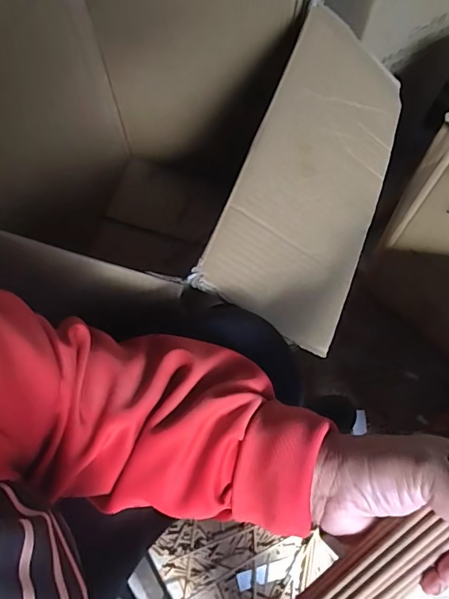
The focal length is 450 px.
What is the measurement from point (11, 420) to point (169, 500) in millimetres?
100

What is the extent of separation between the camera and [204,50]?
654 millimetres

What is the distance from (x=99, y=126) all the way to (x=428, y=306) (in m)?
0.683

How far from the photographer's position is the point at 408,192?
646 mm

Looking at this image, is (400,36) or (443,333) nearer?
(400,36)

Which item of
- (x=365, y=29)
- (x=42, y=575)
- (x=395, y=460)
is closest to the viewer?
(x=42, y=575)

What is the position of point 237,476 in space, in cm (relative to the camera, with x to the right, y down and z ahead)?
(0.9, 10.8, 26.2)

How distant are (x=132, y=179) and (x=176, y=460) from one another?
0.813 metres

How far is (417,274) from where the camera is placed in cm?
76.7

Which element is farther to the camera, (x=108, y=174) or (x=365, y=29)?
(x=108, y=174)

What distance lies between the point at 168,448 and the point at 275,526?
8.0 centimetres

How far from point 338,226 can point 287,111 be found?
0.133m

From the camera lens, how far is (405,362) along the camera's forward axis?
782 millimetres

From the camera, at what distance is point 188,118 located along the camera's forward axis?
2.634ft

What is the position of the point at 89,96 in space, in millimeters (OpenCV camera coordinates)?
(-226, -341, 796)

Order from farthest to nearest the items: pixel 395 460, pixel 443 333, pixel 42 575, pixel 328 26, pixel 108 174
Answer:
1. pixel 108 174
2. pixel 443 333
3. pixel 328 26
4. pixel 395 460
5. pixel 42 575

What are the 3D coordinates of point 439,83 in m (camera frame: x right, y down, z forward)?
(0.431, -0.424, 0.882)

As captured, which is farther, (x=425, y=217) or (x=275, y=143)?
(x=425, y=217)

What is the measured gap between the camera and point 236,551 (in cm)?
67.6

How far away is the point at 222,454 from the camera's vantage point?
259 mm

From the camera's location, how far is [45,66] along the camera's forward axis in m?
0.760

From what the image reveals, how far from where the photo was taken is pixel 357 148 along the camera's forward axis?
514 mm

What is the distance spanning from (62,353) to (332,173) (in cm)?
35.3
